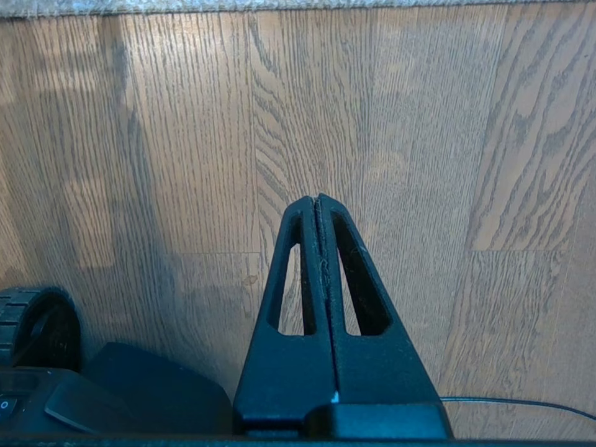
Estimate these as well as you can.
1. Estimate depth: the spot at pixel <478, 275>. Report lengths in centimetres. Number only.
50.0
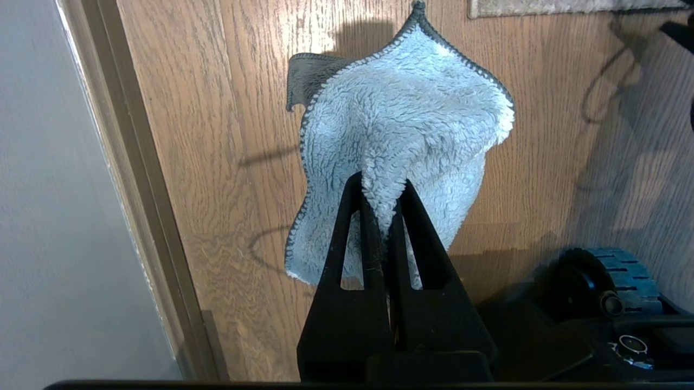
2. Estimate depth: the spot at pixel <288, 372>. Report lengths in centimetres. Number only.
64.0
